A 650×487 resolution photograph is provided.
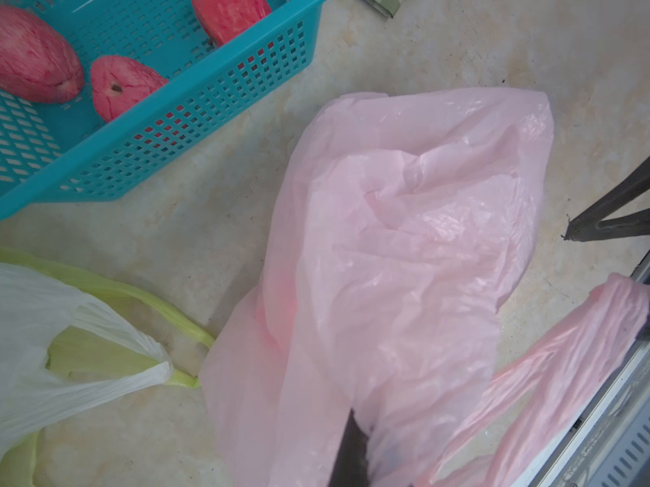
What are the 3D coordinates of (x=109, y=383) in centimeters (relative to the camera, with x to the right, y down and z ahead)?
(-18.2, 11.3, 25.4)

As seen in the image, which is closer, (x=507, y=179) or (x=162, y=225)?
(x=507, y=179)

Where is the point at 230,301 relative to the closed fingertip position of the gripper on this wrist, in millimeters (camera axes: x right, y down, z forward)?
(-112, 5, 216)

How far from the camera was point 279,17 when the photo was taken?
0.742 ft

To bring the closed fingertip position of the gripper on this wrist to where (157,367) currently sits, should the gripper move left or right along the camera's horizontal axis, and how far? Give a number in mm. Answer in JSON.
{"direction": "left", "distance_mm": 164}

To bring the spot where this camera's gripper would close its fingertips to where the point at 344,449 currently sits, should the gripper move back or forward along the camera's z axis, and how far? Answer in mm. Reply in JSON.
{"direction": "back", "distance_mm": 23}

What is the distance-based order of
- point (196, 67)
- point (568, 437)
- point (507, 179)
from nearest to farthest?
point (507, 179) → point (196, 67) → point (568, 437)

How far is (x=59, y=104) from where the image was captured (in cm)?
33.5

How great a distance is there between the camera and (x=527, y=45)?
1.012 feet

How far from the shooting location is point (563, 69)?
303 mm

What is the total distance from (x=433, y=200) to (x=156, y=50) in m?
0.376

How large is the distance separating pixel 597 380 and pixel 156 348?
1.093ft

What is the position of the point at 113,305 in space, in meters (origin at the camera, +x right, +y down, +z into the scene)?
(-0.217, 0.062, 0.312)

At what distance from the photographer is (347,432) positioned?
0.246ft

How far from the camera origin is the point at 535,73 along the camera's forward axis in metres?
0.305

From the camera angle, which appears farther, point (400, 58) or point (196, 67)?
point (400, 58)

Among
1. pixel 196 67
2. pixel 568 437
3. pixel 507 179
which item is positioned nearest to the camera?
pixel 507 179

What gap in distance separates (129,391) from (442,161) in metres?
0.306

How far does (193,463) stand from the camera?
0.296 metres

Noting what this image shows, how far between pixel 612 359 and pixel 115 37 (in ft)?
1.627

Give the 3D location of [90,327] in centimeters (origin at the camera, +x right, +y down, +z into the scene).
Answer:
(-20.3, 7.0, 26.5)

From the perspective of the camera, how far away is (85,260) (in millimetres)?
325

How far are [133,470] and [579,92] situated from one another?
638 mm

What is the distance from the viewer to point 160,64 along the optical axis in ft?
1.109

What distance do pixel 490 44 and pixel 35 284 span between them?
0.505 metres

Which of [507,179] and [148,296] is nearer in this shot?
[507,179]

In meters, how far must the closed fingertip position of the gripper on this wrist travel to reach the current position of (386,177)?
0.086
